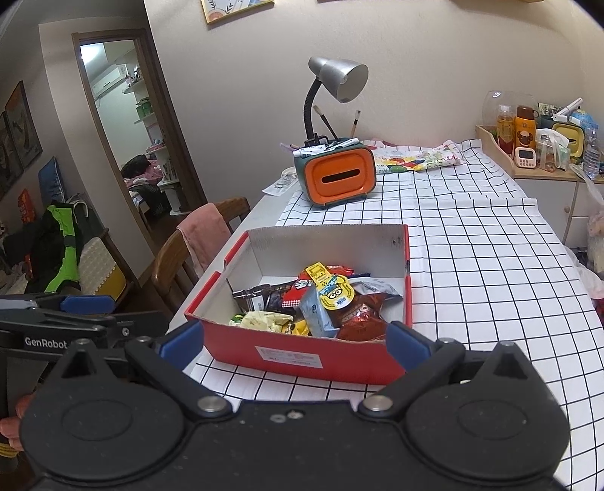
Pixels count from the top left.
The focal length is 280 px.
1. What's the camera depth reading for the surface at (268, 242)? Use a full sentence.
In camera coordinates, the surface at (268, 242) has a depth of 19.7 inches.
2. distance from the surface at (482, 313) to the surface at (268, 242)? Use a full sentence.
Going straight from the surface at (482, 313) to the surface at (268, 242) covers 15.0 inches.
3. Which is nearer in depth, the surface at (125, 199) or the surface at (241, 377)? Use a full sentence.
Between the surface at (125, 199) and the surface at (241, 377), the one that comes first in depth is the surface at (241, 377).
